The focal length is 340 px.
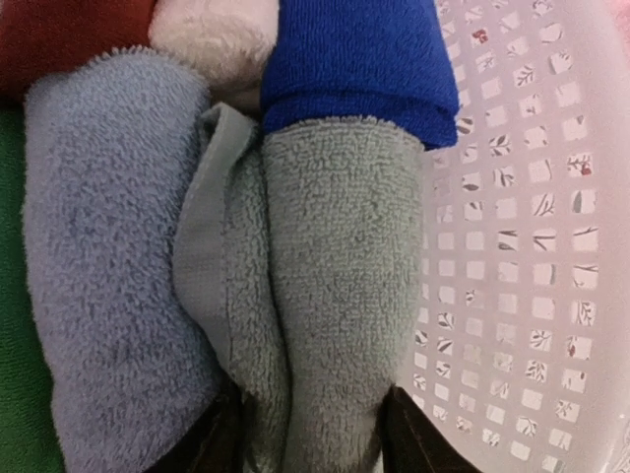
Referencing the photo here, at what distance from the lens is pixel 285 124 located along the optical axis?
0.089 m

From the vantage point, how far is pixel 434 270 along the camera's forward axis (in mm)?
160

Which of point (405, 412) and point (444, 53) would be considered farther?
point (444, 53)

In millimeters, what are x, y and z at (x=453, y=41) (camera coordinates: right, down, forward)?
(84, -113, 166)

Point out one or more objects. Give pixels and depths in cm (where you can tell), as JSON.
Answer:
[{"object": "pale mint green towel", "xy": [335, 265], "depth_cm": 8.5}, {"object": "white basket", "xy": [532, 246]}]

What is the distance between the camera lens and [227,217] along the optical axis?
0.085 m

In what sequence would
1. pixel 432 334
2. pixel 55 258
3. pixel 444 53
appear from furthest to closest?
pixel 432 334, pixel 444 53, pixel 55 258

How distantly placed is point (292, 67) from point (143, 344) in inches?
3.24

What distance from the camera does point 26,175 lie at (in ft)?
0.221

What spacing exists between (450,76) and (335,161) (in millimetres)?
53

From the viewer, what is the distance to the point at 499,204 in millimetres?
169

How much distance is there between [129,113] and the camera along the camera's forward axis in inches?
2.69

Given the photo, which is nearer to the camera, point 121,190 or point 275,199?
point 121,190

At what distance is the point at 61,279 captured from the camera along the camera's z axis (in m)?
0.066

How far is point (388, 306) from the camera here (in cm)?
8.6

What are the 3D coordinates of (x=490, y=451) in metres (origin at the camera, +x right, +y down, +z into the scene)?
(0.119, 0.147, 0.169)

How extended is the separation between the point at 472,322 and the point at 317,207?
5.11 inches

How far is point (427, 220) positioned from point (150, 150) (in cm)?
13.0
